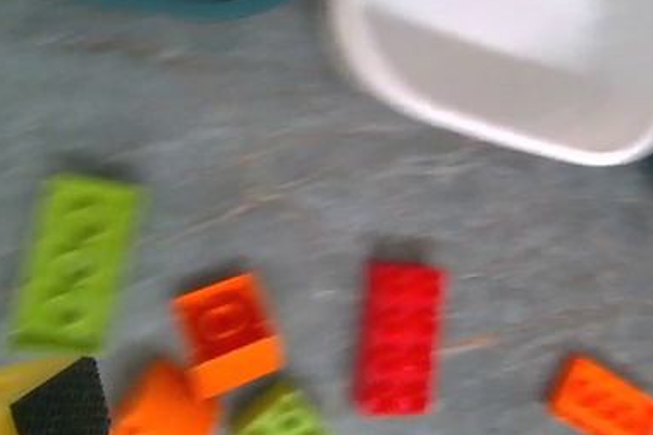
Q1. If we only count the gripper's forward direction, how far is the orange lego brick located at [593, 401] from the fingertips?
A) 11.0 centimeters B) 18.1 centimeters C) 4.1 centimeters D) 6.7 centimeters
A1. B)

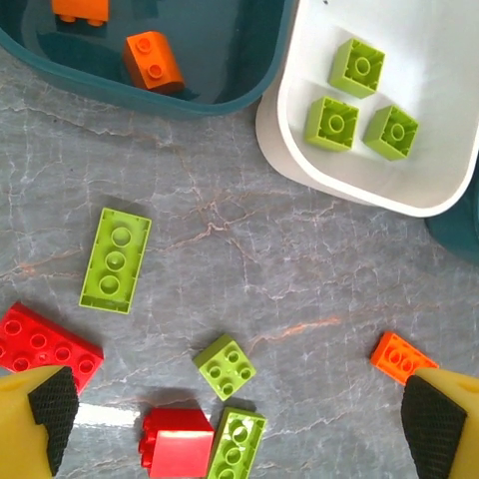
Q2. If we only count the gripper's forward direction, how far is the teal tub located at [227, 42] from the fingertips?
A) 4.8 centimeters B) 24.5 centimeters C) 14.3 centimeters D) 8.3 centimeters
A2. B)

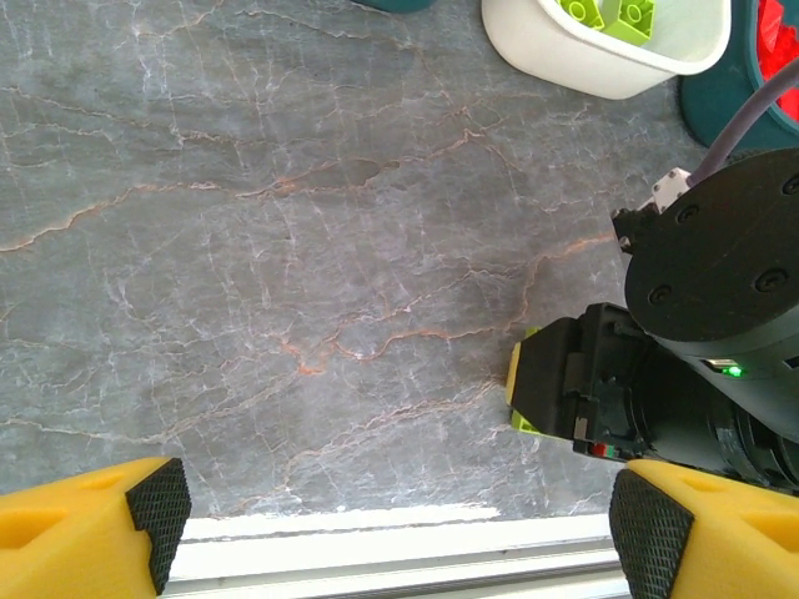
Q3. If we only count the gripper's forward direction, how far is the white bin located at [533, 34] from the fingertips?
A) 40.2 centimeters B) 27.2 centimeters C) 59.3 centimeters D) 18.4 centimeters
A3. B)

